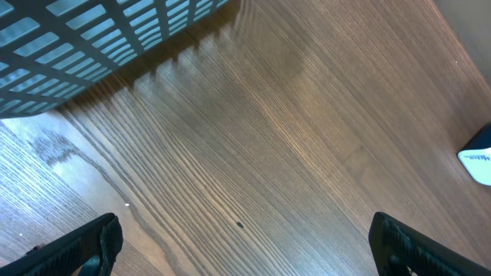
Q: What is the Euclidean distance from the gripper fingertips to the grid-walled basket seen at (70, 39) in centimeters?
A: about 18.6 cm
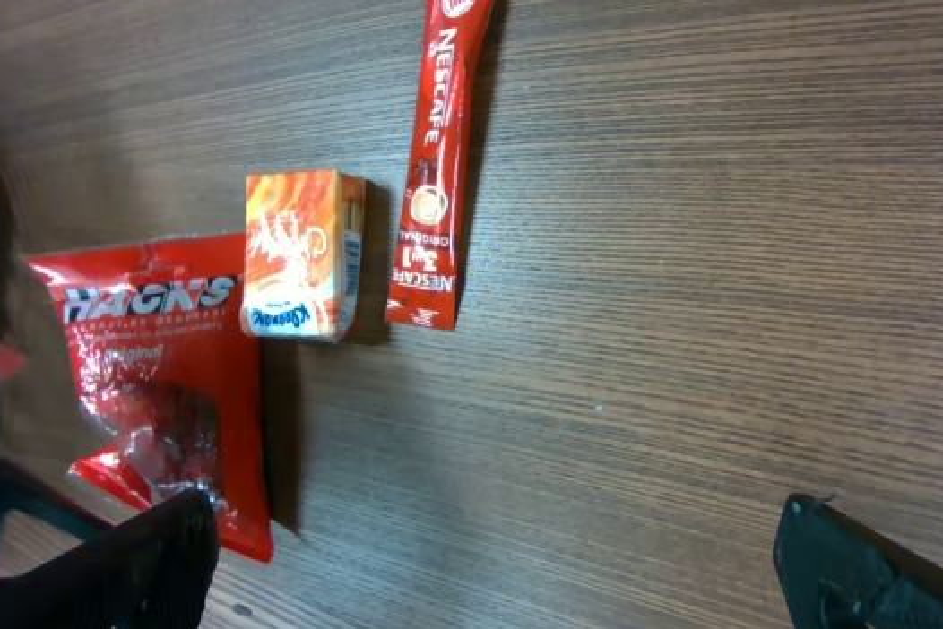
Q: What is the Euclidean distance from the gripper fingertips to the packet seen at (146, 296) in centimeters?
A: about 24.9 cm
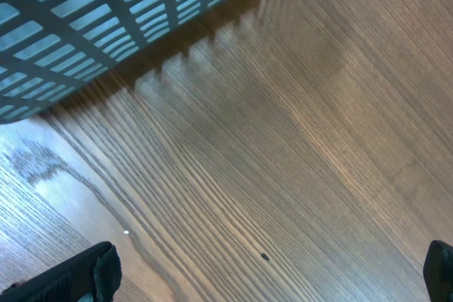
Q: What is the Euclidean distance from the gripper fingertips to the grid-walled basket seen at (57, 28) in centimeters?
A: about 18.6 cm
